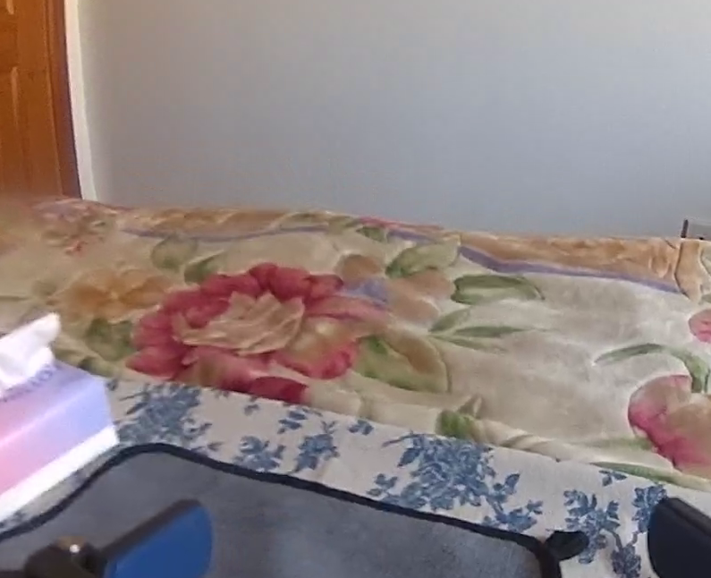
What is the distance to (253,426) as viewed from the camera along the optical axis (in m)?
0.468

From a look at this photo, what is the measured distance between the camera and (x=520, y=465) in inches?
15.81

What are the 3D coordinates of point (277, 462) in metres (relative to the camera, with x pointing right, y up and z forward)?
(-0.054, -0.115, 0.435)

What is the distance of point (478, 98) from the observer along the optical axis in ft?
4.860

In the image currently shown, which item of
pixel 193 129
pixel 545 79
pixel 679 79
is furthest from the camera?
pixel 193 129

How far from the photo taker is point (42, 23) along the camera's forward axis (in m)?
1.691

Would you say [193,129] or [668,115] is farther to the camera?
[193,129]

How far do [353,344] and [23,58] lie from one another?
1.593 metres

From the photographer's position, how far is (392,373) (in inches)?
22.75

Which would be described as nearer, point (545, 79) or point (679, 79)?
point (679, 79)

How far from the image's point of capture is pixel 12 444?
0.372 meters

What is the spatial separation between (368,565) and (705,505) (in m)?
0.211

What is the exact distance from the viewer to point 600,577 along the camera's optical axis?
1.038 ft

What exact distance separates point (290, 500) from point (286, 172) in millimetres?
1442

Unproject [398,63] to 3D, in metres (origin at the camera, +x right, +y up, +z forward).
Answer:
(0.092, 0.541, 1.520)

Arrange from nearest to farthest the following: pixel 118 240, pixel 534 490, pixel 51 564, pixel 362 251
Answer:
pixel 51 564, pixel 534 490, pixel 362 251, pixel 118 240

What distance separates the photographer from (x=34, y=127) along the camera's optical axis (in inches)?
69.02

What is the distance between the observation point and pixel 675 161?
4.442 ft

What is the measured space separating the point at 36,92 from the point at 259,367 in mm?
1581

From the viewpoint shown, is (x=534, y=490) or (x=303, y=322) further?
(x=303, y=322)

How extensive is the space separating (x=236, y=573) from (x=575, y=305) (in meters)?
0.465

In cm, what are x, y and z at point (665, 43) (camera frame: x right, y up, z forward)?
(65.7, 55.4, 126.5)

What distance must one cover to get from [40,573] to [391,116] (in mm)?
1572
